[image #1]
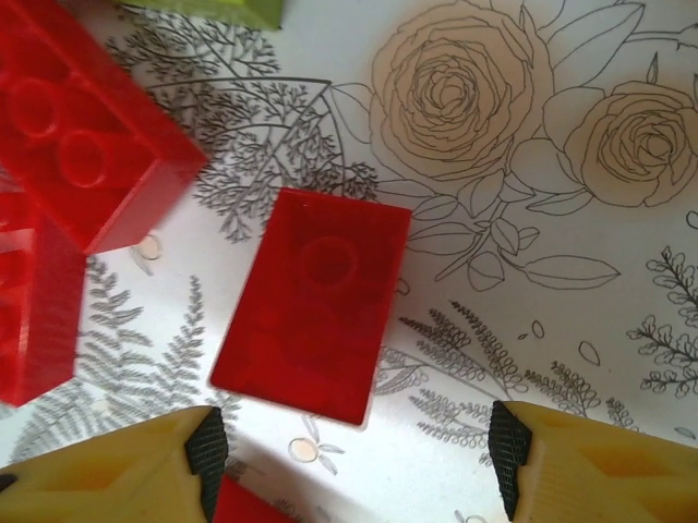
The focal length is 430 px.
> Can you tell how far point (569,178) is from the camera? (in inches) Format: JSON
{"value_in": 3.7}
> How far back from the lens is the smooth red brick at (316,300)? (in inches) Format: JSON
{"value_in": 3.6}
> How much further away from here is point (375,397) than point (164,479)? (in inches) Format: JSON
{"value_in": 2.0}
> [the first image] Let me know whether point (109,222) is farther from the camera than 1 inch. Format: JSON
{"value": true}
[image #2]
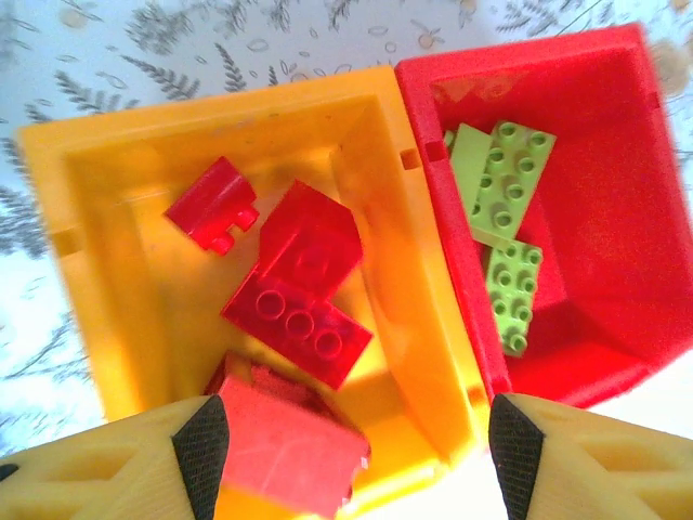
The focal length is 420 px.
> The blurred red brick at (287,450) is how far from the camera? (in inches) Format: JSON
{"value_in": 5.7}
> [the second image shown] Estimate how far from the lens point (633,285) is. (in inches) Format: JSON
{"value_in": 8.3}
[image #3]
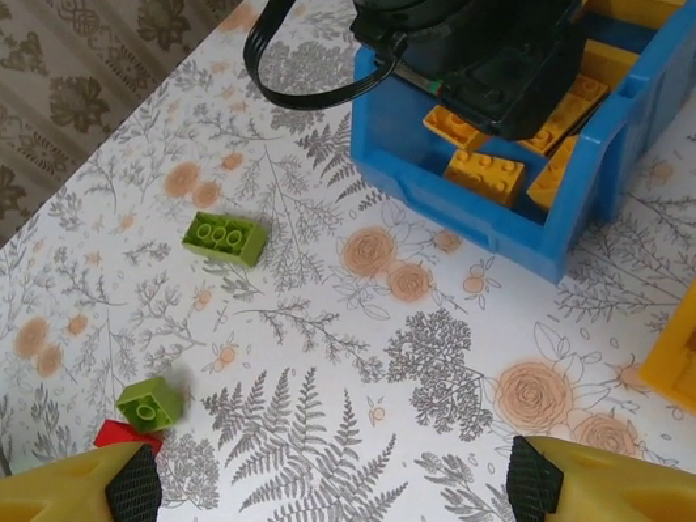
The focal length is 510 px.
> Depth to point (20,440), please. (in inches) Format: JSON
{"value_in": 16.1}
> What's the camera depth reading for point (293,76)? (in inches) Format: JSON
{"value_in": 19.4}
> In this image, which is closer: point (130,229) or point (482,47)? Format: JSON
{"value": "point (482,47)"}
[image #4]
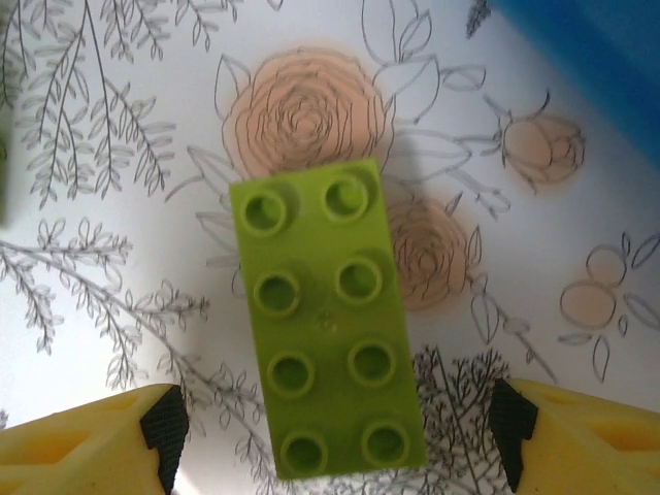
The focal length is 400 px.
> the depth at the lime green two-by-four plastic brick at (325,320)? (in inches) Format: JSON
{"value_in": 3.2}
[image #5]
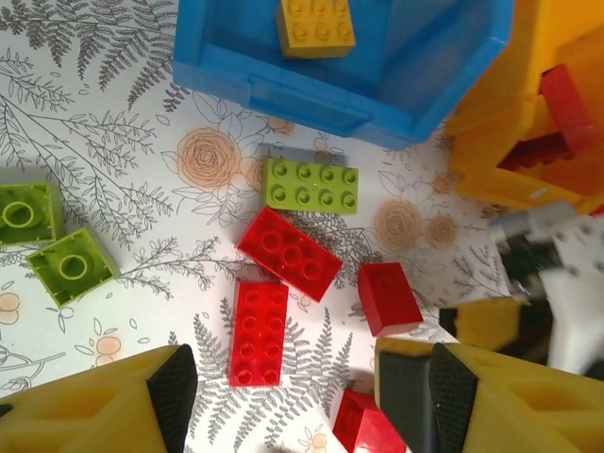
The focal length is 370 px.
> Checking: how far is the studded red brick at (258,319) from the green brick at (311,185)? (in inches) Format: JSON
{"value_in": 3.6}
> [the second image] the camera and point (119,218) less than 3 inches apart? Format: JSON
{"value": false}
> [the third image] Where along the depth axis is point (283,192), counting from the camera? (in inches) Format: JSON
{"value_in": 16.9}
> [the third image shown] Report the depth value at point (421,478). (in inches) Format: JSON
{"value_in": 11.5}
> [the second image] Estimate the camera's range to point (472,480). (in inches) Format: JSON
{"value_in": 9.3}
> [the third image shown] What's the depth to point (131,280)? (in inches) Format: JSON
{"value_in": 17.6}
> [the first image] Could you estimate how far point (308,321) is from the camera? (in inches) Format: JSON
{"value_in": 3.5}
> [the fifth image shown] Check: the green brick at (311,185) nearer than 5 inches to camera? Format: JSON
{"value": false}
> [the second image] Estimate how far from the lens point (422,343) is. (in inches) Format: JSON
{"value_in": 6.7}
